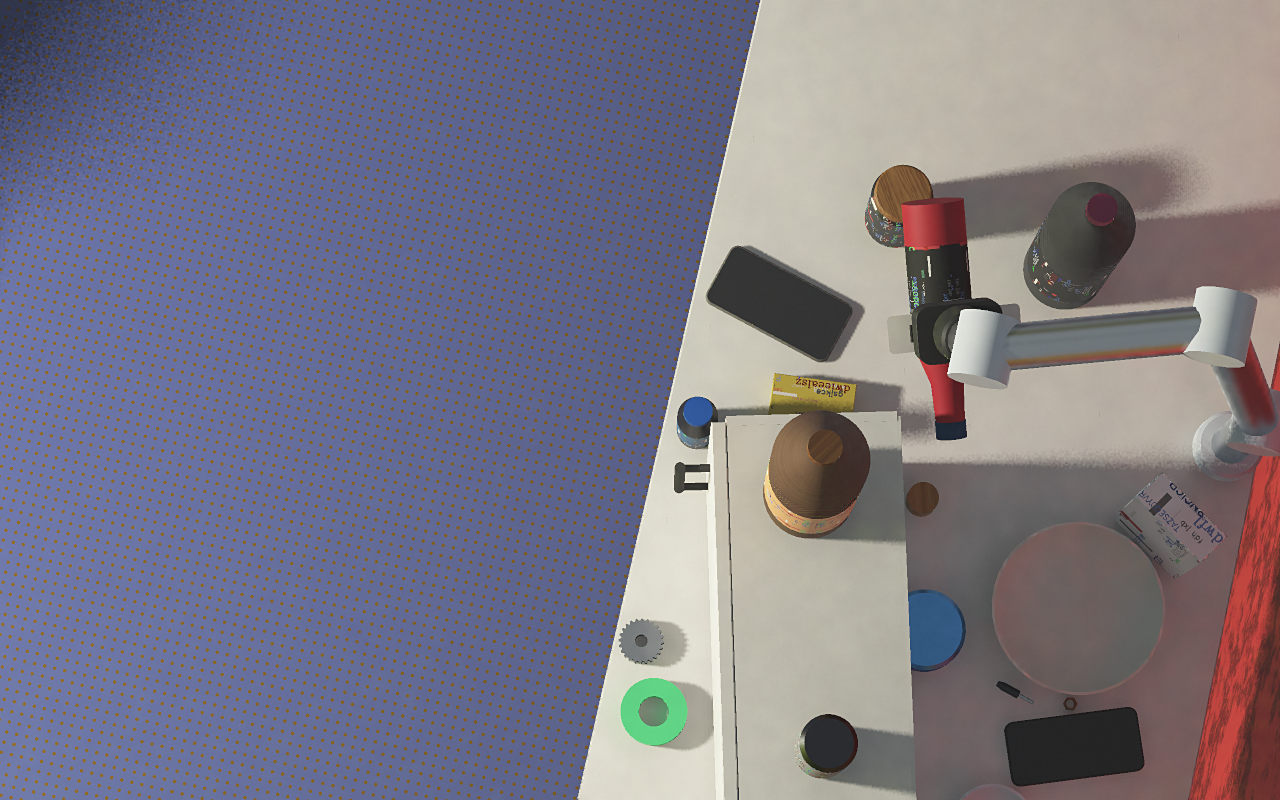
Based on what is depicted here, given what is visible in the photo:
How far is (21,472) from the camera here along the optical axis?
440.2cm

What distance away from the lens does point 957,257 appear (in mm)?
3129

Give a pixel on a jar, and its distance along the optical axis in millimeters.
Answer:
(889,201), 3405 millimeters

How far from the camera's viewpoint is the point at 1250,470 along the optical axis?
3461 millimetres

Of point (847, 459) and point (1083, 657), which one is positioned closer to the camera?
point (847, 459)

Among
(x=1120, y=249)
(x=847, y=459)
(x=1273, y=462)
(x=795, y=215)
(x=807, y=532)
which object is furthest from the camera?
(x=1273, y=462)

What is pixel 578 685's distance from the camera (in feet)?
14.28

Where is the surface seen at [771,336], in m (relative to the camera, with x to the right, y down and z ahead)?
(0.141, -0.068, 3.512)

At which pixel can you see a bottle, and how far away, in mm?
(696, 422), 3373 mm

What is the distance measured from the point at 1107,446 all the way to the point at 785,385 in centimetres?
35.1

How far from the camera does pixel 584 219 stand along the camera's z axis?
445.3 cm

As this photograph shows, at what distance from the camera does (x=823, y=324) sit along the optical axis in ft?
11.52

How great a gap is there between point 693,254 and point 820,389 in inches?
38.88

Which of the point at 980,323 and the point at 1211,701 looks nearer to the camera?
the point at 980,323

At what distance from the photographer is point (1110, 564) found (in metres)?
3.47

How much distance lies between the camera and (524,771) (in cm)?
433.6

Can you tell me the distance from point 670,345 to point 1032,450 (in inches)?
39.72

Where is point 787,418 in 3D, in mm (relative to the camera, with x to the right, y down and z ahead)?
(141, 18, 3140)

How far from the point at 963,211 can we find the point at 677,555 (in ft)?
1.83
